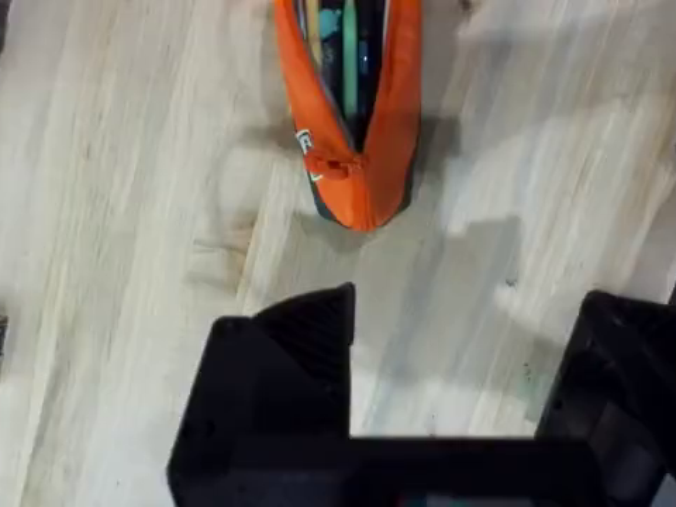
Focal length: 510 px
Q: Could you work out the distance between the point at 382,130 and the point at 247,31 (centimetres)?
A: Roughly 15.4 cm.
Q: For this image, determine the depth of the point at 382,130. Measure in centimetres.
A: Roughly 34.3 cm.
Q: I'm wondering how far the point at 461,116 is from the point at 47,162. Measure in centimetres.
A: Roughly 34.1 cm.
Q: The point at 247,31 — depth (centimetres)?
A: Roughly 41.2 cm.
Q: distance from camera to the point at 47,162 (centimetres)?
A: Roughly 43.0 cm.
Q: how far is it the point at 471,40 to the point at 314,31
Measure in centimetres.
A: Roughly 12.6 cm.
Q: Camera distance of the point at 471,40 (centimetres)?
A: Roughly 40.8 cm.
